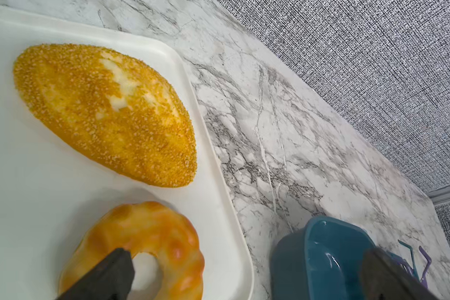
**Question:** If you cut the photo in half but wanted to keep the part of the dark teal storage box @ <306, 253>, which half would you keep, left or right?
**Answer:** right

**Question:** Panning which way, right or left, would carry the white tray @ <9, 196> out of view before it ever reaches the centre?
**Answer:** right

